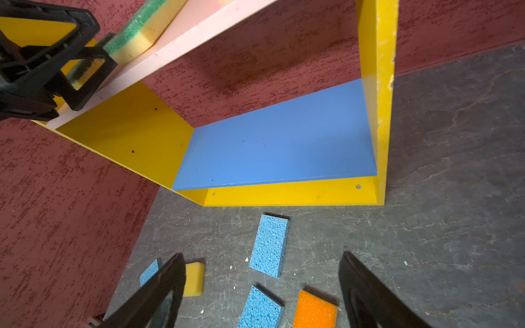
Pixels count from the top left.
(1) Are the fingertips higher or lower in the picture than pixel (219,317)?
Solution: higher
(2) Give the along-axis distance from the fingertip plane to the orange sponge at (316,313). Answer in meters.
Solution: 0.116
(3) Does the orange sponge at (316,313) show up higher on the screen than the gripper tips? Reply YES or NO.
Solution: NO
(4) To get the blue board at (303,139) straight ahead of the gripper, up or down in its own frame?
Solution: down
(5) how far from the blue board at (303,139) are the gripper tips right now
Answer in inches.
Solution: 12.0
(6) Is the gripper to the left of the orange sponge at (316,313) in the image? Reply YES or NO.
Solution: YES
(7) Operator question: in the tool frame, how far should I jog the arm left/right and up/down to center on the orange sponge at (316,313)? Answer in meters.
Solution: 0.104 right, then 0.291 down
